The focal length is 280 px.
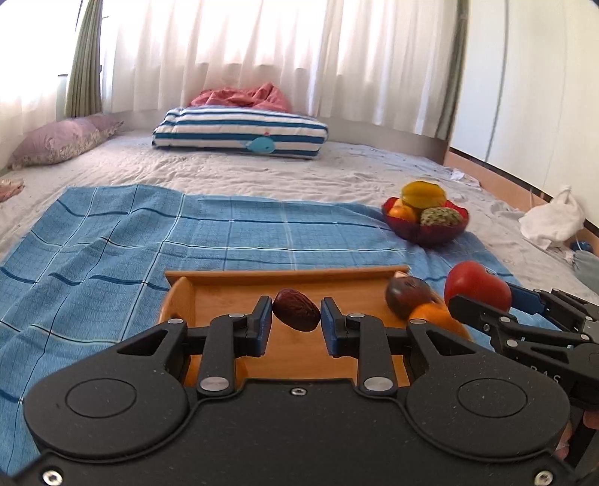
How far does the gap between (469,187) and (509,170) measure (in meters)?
0.250

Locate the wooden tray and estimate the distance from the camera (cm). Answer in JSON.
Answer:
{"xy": [285, 277], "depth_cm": 38.0}

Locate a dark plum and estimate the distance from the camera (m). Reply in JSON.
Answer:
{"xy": [408, 295], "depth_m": 0.333}

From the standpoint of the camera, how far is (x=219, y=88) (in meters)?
1.374

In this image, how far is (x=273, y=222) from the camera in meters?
0.556

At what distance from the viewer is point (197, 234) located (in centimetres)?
46.3

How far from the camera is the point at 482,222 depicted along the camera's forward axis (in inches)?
29.55

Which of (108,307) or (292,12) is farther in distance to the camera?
(292,12)

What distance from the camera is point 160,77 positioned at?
1237 mm

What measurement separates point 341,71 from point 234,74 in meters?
0.615

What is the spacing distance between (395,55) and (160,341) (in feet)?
5.989

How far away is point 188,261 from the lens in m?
0.400

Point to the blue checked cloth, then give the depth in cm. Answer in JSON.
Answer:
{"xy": [112, 254], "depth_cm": 37.6}

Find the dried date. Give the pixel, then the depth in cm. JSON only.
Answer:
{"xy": [297, 314], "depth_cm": 14.5}

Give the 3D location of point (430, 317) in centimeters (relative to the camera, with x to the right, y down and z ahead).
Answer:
(15.0, 9.3, 28.5)

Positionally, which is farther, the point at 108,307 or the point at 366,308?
the point at 366,308

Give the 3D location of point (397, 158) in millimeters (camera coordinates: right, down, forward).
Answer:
(523, -413, 1388)

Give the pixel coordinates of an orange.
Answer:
(431, 318)

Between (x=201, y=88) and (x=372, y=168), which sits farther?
(x=201, y=88)

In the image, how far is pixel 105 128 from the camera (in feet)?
3.753

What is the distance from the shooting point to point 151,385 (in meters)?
0.054

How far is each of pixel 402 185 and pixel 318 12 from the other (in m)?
1.118
